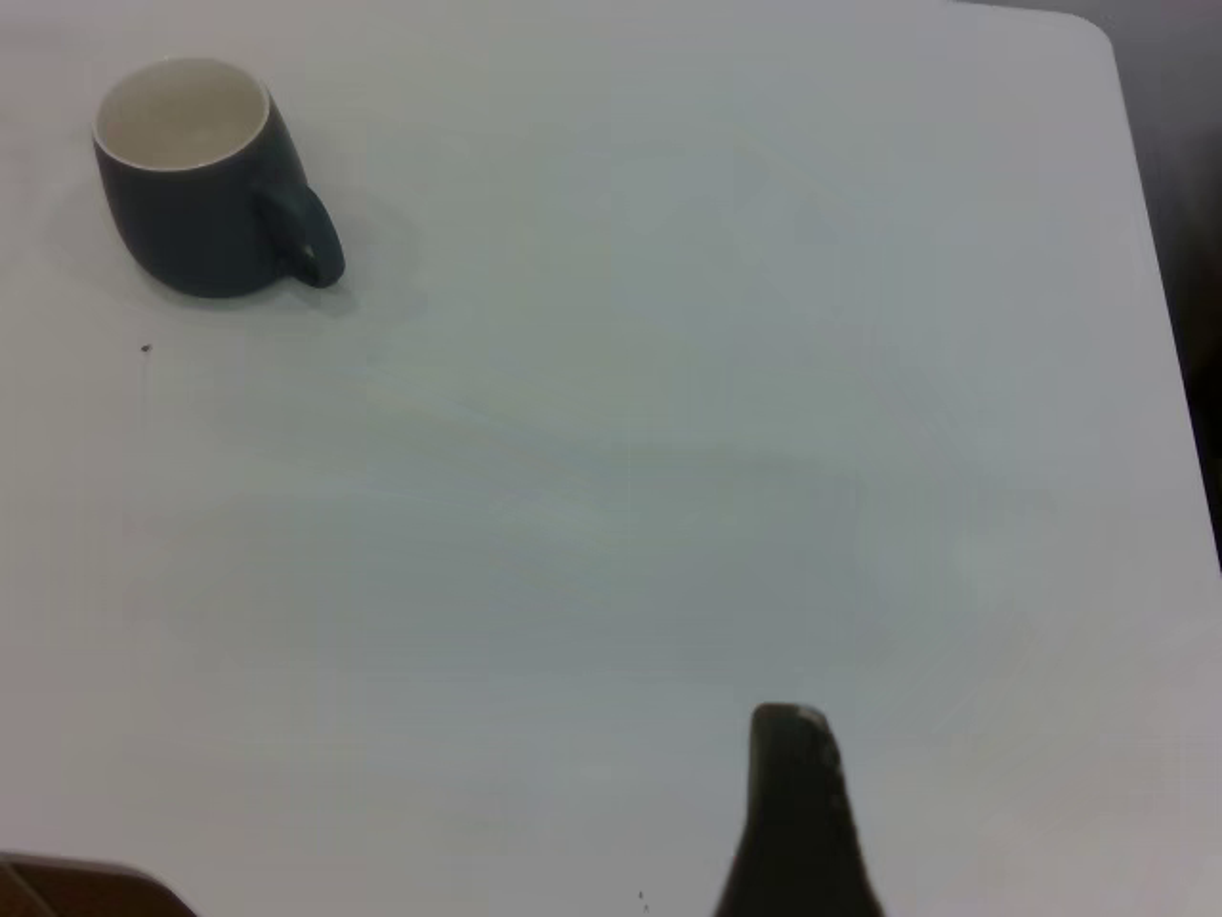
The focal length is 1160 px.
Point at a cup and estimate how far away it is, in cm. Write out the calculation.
Location: (214, 205)
Edge pixels: (119, 232), (295, 149)
Size in pixels = sqrt((295 - 119)^2 + (232 - 149)^2) = 195 px
True size: about 9.4 cm
Depth = focal length * true size / size in pixels = 1160 * 9.4 / 195 = 55.9 cm
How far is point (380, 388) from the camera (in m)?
0.574
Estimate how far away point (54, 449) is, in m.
0.551
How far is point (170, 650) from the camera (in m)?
0.500
